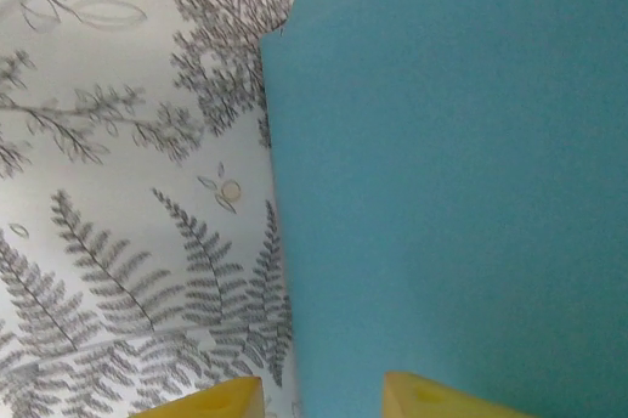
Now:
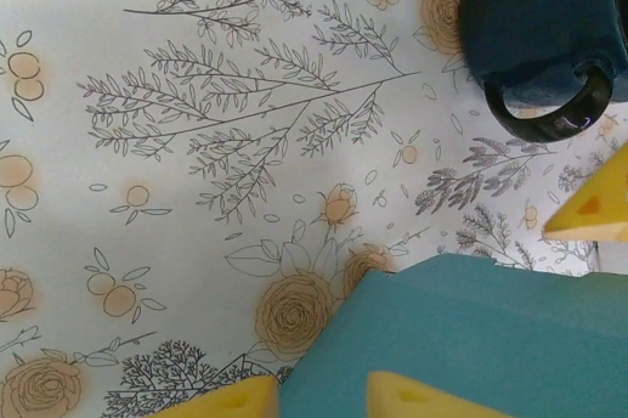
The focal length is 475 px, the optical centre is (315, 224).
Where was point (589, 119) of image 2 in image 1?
moved
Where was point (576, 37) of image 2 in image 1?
out of view
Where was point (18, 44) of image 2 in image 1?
out of view
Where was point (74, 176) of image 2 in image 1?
out of view
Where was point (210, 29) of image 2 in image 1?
out of view
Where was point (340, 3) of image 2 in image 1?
out of view
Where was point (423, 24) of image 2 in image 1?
out of view
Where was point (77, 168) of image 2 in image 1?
out of view
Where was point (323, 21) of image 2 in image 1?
out of view
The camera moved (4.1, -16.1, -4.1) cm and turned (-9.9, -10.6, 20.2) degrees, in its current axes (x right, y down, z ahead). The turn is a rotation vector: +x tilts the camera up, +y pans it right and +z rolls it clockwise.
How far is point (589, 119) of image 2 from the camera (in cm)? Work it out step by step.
Same point in image 1: it moved, so can't triangulate
Estimated depth ≈ 18.3 cm
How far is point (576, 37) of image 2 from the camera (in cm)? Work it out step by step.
Same point in image 1: out of view, so can't triangulate
Estimated depth ≈ 18.8 cm
